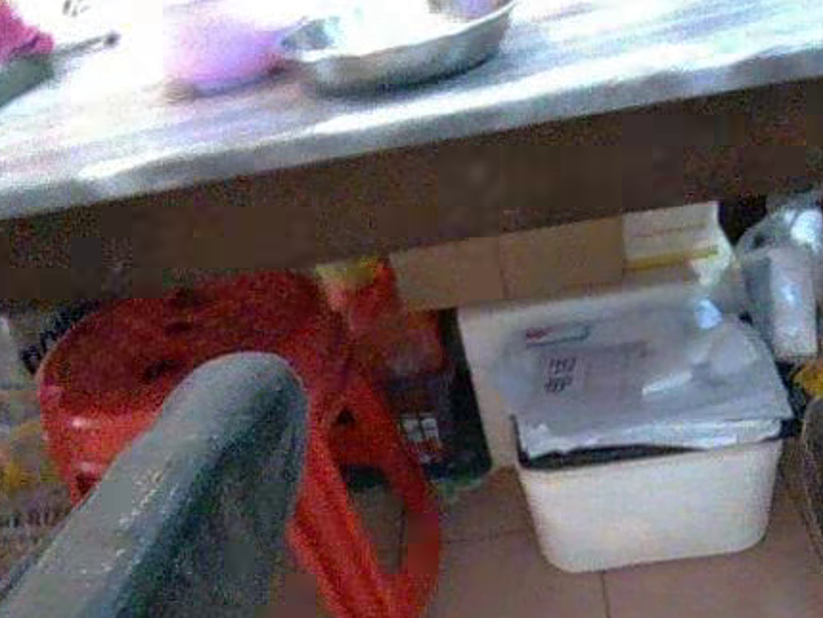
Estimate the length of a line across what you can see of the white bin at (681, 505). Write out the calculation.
Real size ≈ 29.8 cm
Opposite edges: (534, 520), (772, 496)
Apparent size = √((772 - 534)² + (520 - 496)²) = 239 px
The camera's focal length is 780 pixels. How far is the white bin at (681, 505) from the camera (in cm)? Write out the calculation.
Distance from the camera = focal length × real size / apparent size = 780 × 29.8 / 239 = 97.3 cm
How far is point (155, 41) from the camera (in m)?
0.504
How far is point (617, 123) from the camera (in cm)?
44.3
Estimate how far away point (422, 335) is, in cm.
108.4
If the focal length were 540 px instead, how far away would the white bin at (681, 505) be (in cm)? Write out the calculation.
Distance from the camera = focal length × real size / apparent size = 540 × 29.8 / 239 = 67.3 cm
